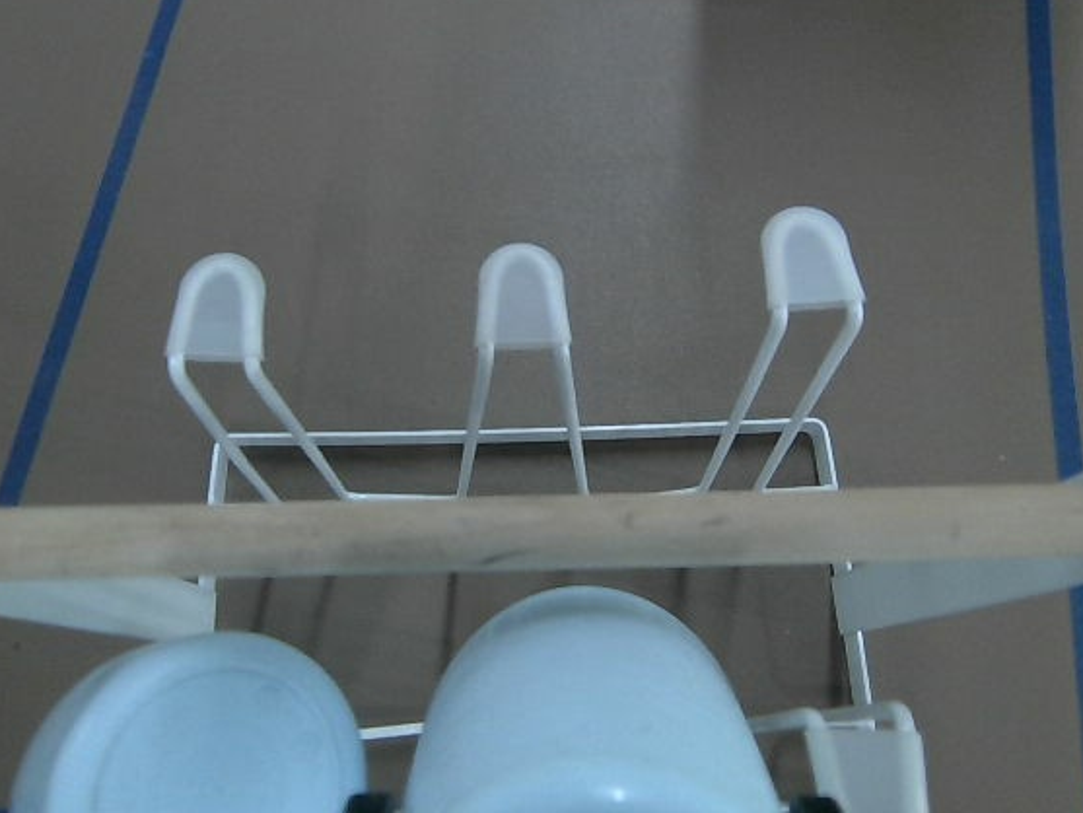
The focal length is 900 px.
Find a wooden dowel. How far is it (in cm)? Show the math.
Pixel: (714, 530)
Edges: (526, 496), (528, 568)
Size in the image = sqrt((528 - 526)^2 + (568 - 496)^2) = 72 px
Real size ≈ 1.3 cm
Distance from the camera = focal length * real size / size in the image = 900 * 1.3 / 72 = 16.2 cm
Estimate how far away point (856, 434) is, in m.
0.344
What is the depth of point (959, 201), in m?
0.378
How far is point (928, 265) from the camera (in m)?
0.368
